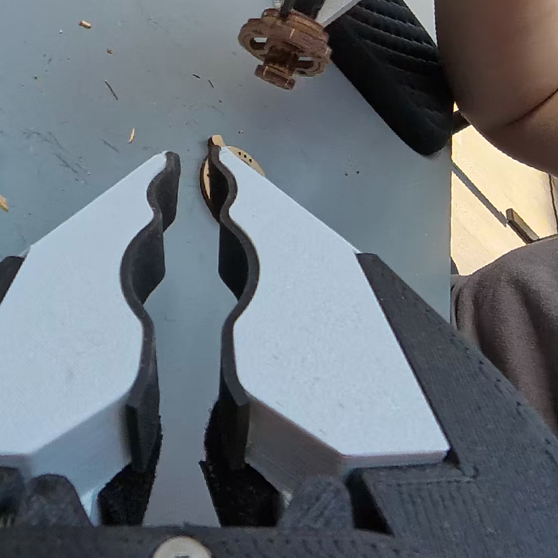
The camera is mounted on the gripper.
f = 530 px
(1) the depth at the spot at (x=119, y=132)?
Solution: Roughly 7.9 in.
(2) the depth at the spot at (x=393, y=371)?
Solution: Roughly 3.2 in.
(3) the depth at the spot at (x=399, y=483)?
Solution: Roughly 2.7 in.
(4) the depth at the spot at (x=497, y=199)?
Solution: Roughly 103.9 in.
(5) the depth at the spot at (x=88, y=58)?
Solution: Roughly 7.8 in.
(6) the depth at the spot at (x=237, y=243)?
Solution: Roughly 4.0 in.
